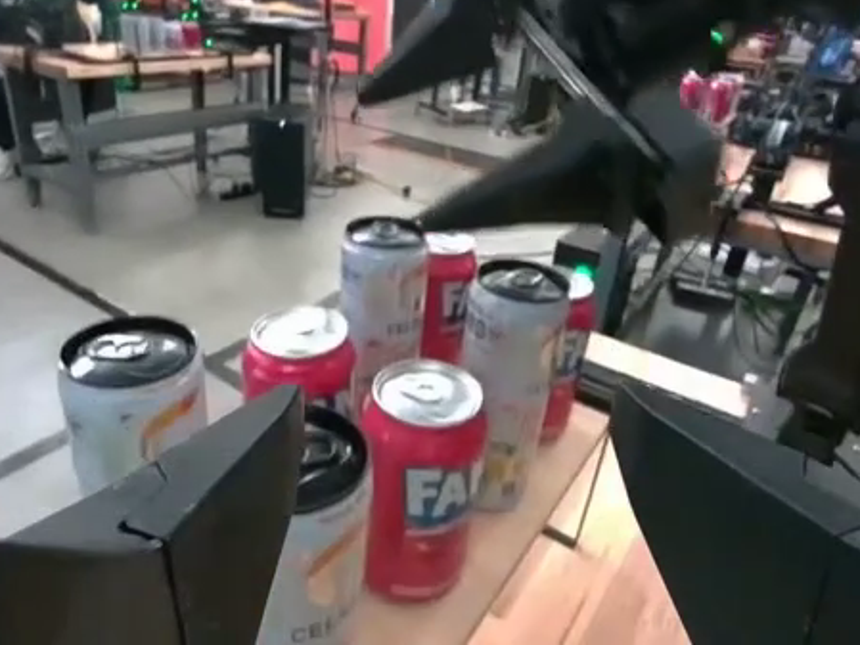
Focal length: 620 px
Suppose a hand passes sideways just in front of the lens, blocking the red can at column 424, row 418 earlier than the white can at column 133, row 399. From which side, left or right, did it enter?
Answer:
Right.
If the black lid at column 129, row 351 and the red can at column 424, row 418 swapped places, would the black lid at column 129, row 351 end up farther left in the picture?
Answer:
No.
